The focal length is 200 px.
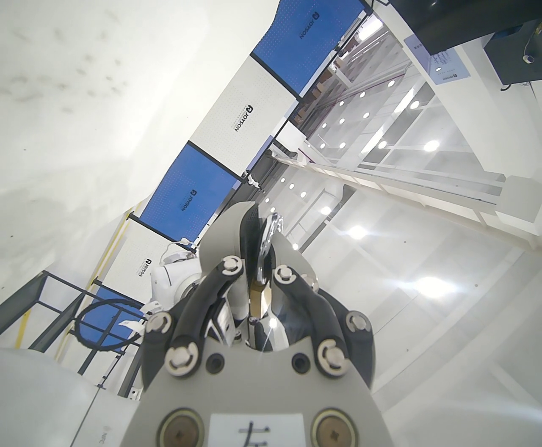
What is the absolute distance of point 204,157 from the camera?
3.056 m

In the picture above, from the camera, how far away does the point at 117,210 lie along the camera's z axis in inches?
16.42

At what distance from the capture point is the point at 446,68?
2250 mm

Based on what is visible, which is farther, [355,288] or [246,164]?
[355,288]

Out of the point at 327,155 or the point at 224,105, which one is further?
the point at 327,155

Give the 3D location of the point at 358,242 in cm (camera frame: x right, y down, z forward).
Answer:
(342.3, 67.4, 717.4)

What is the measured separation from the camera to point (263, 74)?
2.720 meters

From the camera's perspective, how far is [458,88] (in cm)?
233.0

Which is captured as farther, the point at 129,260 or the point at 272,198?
the point at 272,198

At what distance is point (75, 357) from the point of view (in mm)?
4290

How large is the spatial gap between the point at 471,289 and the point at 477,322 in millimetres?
802

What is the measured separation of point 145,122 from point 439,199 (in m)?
5.275

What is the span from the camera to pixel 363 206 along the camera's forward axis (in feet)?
24.799

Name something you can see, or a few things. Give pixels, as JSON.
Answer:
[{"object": "silver shackle", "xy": [272, 225]}, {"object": "lock", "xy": [257, 295]}]

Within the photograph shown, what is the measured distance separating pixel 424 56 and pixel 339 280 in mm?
6516

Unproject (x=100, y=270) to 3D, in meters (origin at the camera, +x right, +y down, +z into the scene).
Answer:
(-3.027, 0.872, 3.628)

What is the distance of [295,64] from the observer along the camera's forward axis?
8.858 ft

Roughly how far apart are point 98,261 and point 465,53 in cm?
565.2
